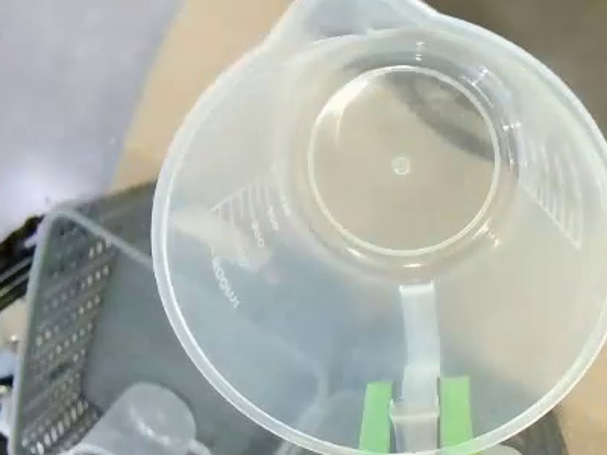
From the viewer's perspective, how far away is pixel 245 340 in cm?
13.8

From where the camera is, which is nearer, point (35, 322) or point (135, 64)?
point (35, 322)

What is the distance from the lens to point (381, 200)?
0.678 feet

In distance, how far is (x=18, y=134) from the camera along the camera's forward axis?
1597 mm

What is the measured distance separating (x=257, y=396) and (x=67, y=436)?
49.5 cm

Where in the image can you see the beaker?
(392, 208)

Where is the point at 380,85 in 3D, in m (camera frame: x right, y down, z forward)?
(0.027, -0.051, 0.193)

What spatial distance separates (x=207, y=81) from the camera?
0.429 meters

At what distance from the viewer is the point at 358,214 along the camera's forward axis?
209mm

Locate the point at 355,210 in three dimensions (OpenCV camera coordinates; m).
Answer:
(0.020, -0.007, 0.209)

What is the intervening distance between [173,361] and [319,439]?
0.426 meters

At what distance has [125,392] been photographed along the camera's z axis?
1.717ft

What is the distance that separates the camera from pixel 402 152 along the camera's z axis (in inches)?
7.85

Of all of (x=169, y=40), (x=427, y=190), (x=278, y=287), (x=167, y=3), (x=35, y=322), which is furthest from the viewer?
(x=167, y=3)

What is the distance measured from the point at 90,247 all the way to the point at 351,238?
0.966 feet

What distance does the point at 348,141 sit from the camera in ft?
0.660

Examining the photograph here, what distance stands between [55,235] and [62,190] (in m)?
1.377

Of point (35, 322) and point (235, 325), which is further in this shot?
point (35, 322)
